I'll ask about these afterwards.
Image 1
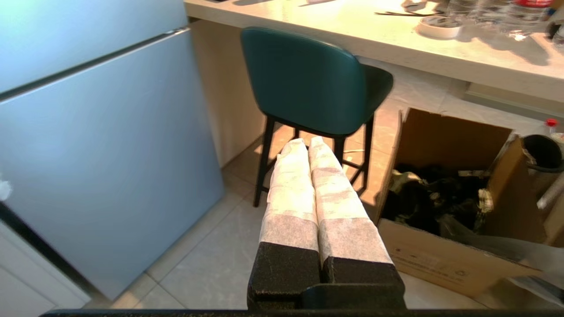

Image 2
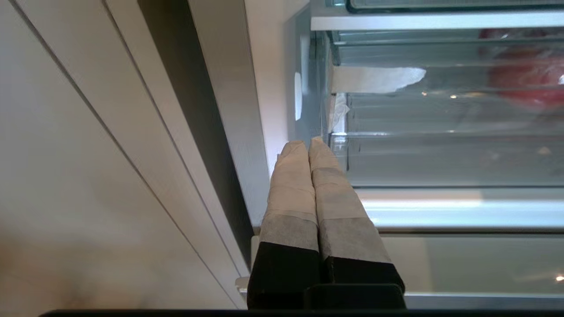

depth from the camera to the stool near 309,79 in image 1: 75.9 centimetres
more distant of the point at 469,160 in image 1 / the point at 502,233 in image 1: the point at 469,160 in image 1
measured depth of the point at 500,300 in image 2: 27.0 centimetres
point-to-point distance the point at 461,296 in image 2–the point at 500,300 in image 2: 3.7 centimetres
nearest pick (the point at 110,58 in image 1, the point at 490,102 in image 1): the point at 110,58 in image 1
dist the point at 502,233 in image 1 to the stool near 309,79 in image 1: 81.3 centimetres
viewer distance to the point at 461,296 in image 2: 27.1 centimetres
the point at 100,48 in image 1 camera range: 69.0 centimetres
